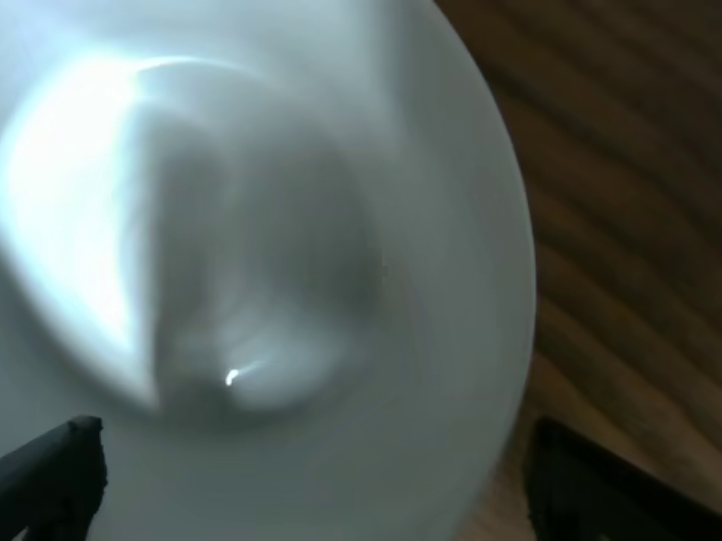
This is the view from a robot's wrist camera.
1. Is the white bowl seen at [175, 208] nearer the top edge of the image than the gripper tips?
yes
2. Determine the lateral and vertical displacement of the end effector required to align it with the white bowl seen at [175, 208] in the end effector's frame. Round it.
3 centimetres left and 4 centimetres up
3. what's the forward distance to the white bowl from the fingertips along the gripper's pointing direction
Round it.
4 centimetres
